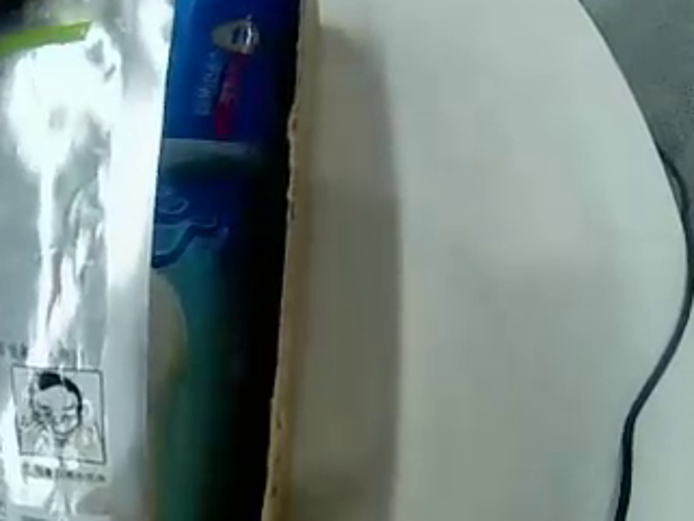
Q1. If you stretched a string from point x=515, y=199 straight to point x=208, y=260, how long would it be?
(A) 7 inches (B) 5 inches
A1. B

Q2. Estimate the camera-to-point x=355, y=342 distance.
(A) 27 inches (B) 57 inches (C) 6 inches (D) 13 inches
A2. C

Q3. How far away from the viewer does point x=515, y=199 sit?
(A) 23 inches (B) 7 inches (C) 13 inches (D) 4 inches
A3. B

